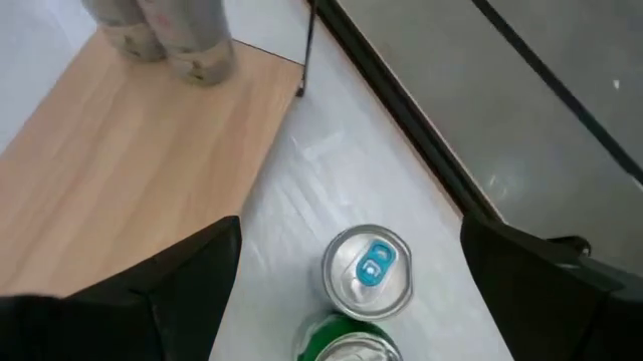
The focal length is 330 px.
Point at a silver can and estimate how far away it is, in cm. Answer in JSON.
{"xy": [367, 274], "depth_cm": 17.7}
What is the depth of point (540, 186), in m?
1.368
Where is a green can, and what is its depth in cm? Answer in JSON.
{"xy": [372, 345], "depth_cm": 17.4}
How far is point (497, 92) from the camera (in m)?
1.479
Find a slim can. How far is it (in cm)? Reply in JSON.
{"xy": [188, 23], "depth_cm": 22.1}
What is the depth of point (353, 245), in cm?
18.4
